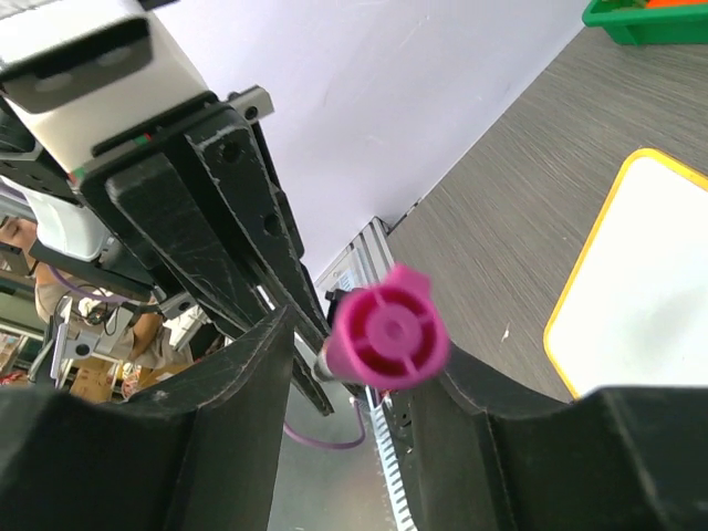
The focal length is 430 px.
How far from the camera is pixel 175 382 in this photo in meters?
0.081

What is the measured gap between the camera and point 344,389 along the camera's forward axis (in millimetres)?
671

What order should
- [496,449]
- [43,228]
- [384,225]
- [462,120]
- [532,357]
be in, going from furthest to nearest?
[384,225]
[462,120]
[532,357]
[43,228]
[496,449]

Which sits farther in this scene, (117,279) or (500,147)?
(500,147)

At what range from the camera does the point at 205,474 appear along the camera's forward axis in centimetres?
6.2

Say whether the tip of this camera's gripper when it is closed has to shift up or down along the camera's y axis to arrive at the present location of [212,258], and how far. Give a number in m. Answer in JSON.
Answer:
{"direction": "up", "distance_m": 0.021}

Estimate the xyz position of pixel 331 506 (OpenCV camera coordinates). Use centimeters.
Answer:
(-3.3, 33.0, 58.9)

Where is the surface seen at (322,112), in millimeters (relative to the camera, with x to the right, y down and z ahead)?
(-52, -238, 673)

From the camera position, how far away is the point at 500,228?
566 mm

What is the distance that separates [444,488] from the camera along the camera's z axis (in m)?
0.078

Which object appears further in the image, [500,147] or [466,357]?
[500,147]

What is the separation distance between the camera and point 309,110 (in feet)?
2.189

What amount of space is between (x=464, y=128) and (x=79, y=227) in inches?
22.79

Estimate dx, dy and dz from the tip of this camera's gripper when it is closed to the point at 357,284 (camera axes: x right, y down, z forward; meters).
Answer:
(0.007, 0.017, 0.622)

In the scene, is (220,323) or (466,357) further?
(220,323)

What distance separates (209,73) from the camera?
60.8 centimetres

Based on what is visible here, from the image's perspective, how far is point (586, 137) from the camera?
518 millimetres

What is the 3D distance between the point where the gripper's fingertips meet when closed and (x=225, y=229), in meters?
0.062

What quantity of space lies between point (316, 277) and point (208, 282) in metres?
0.734

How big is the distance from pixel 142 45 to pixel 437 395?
14.3 cm

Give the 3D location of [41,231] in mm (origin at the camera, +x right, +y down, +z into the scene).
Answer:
(-296, -31, 403)

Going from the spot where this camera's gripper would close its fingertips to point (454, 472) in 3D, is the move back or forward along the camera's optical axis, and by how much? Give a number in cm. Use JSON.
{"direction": "back", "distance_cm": 7.9}

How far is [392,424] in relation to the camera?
1.848ft

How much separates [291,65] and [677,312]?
55.7 cm

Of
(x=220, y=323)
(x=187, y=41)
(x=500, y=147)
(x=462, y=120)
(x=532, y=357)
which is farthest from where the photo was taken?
(x=462, y=120)

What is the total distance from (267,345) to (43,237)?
420mm

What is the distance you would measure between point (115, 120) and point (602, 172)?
0.493 metres
